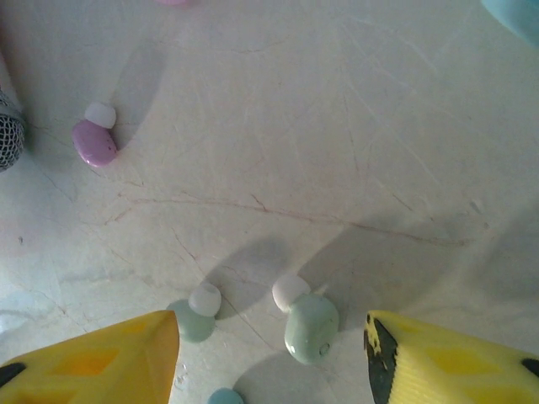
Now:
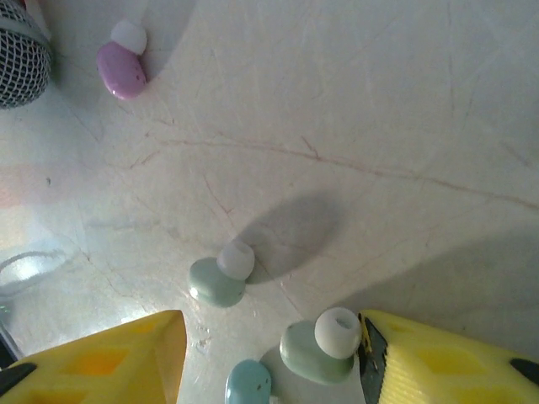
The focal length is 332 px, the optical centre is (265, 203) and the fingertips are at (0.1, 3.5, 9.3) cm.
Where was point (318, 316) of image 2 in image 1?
[278, 340]
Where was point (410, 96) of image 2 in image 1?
[327, 162]
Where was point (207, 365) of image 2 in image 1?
[185, 400]
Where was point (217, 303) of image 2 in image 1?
[191, 340]
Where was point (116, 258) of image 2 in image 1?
[93, 309]
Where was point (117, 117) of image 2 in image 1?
[90, 180]
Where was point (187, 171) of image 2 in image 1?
[157, 224]
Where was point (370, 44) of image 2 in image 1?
[294, 123]
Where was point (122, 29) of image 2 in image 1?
[95, 110]
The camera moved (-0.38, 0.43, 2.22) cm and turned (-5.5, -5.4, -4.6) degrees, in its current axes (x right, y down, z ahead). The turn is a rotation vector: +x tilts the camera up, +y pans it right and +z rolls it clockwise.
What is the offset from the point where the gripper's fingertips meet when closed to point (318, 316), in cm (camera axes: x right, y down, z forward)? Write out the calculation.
Same point in image 1: (278, 340)
Lens distortion: small
Without the rotation = (278, 340) rotated by (5.5, 5.4, 4.6) degrees = (299, 307)
Shift in x = 299 - 318 = -19 px
Pixels from centre = 299 - 265 = 34 px
Depth = (focal length * move right - pixels from centre * move ahead) / shift = (332 * (-0.38) - 34 * 2.22) / (-19) = (-126.16 - 75.48) / (-19) = -201.64 / (-19) = 10.6 cm
Right of the camera = (x - centre x) * depth / focal length = (318 - 265) * 10.6 / 332 = 1.7 cm
Down from the camera = (y - centre y) * depth / focal length = (316 - 203) * 10.6 / 332 = 3.6 cm
From the fingertips = (right, down, depth) - fingertips = (1.7, 3.6, 10.6) - (0.1, 3.5, 9.3) = (1.6, 0.1, 1.3) cm
Between the fingers? maybe
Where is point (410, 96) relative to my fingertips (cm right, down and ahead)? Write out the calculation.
Same point in image 1: (327, 162)
Lens distortion: small
Without the rotation = (327, 162) rotated by (5.5, 5.4, 4.6) degrees = (366, 134)
Shift in x = 366 - 410 = -44 px
Pixels from centre = 366 - 265 = 101 px
Depth = (focal length * move right - pixels from centre * move ahead) / shift = (332 * (-0.38) - 101 * 2.22) / (-44) = (-126.16 - 224.22) / (-44) = -350.38 / (-44) = 8.0 cm
Right of the camera = (x - centre x) * depth / focal length = (410 - 265) * 8.0 / 332 = 3.5 cm
Down from the camera = (y - centre y) * depth / focal length = (96 - 203) * 8.0 / 332 = -2.6 cm
From the fingertips = (right, down, depth) - fingertips = (3.5, -2.6, 8.0) - (0.1, 3.5, 9.3) = (3.4, -6.1, -1.3) cm
Between the fingers? no
